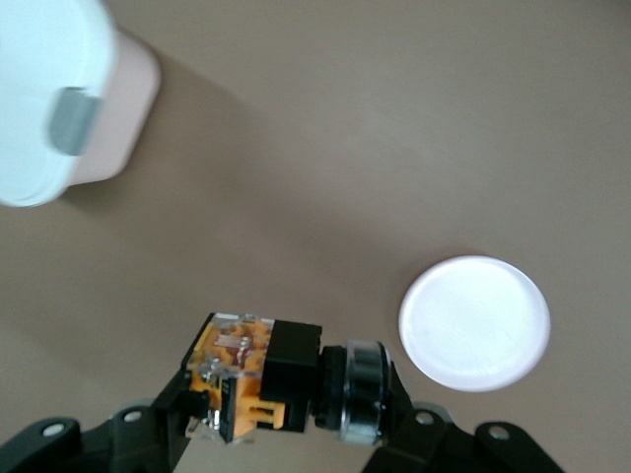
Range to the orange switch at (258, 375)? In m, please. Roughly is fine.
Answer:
0.12 m
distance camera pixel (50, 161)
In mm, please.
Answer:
391 mm
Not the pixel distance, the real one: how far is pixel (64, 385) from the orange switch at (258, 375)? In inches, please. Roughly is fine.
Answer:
26 in
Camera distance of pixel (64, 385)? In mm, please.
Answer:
619 mm
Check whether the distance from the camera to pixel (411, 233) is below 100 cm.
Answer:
yes
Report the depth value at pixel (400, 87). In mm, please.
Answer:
475 mm
